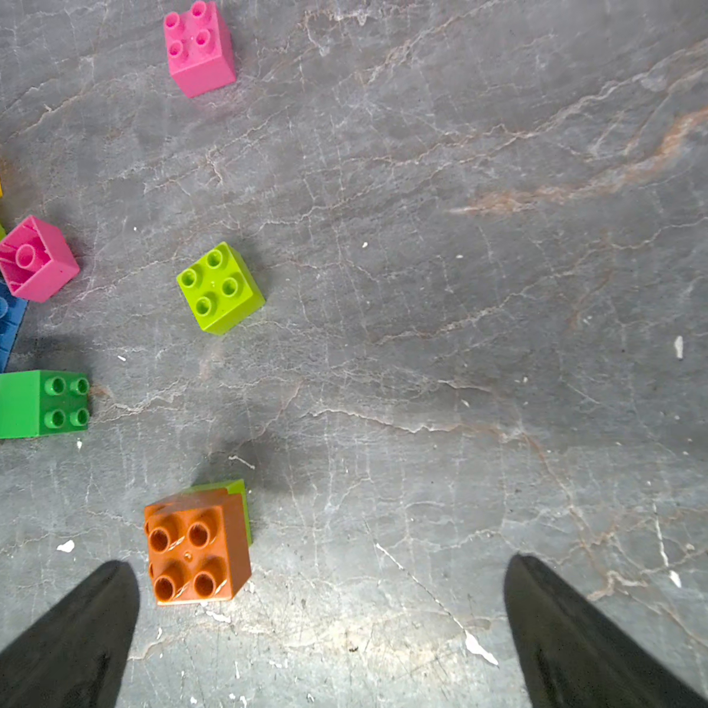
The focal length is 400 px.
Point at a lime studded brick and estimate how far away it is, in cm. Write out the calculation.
Position in the image: (220, 289)
Endpoints: (191, 310), (248, 270)
Span in pixels = √((248 - 191)² + (310 - 270)²) = 70 px
Real span ≈ 3.4 cm
Depth = focal length · real span / span in pixels = 400 · 3.4 / 70 = 19.4 cm
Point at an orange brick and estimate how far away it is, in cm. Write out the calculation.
Position in the image: (194, 551)
Endpoints: (148, 549), (251, 539)
Span in pixels = √((251 - 148)² + (549 - 539)²) = 103 px
Real span ≈ 3.8 cm
Depth = focal length · real span / span in pixels = 400 · 3.8 / 103 = 14.8 cm
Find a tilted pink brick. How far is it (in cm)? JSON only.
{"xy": [36, 258], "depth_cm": 22.3}
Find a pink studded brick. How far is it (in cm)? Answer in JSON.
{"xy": [197, 50], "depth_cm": 21.5}
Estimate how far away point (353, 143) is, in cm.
21.1
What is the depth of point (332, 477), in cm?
19.7
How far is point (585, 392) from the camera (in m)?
0.177
